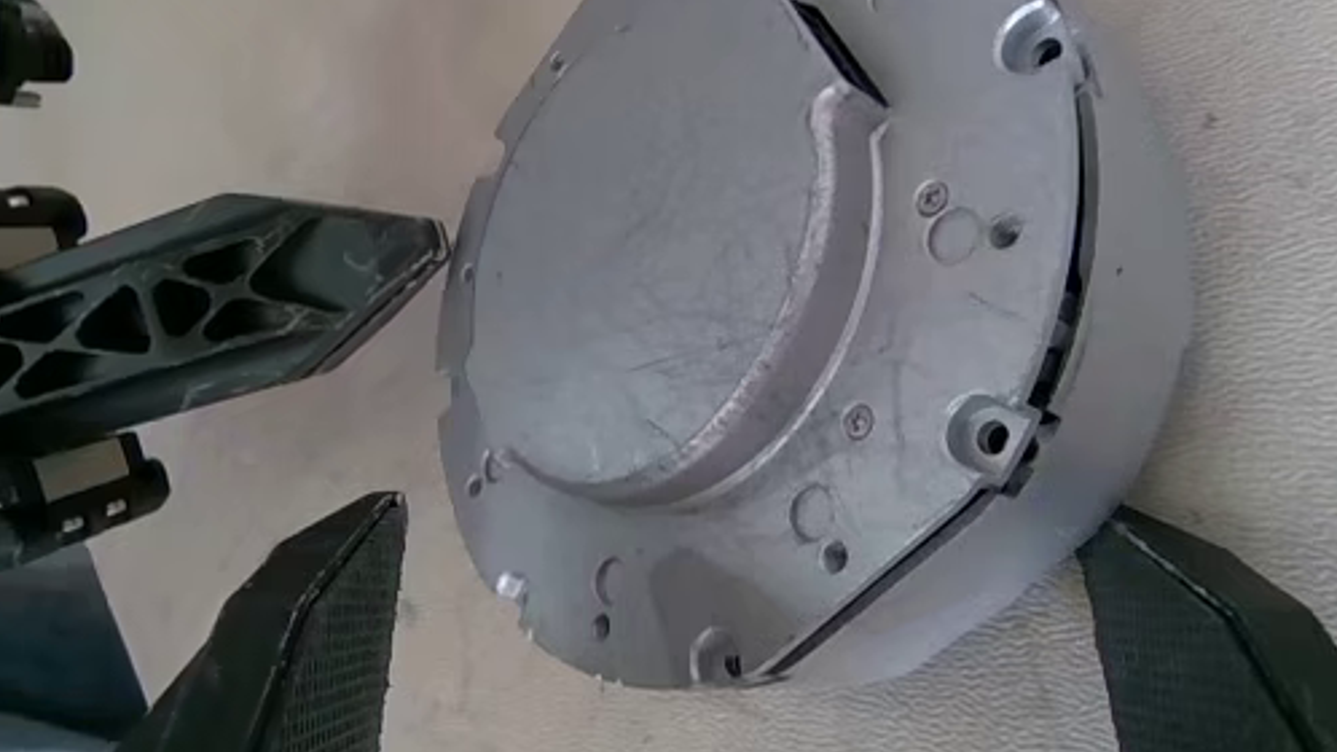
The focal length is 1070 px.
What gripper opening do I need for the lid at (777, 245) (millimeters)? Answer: About 84mm across.
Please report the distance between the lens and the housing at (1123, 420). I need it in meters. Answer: Its depth is about 0.090m.
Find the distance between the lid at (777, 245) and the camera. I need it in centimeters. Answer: 9.5cm, roughly.
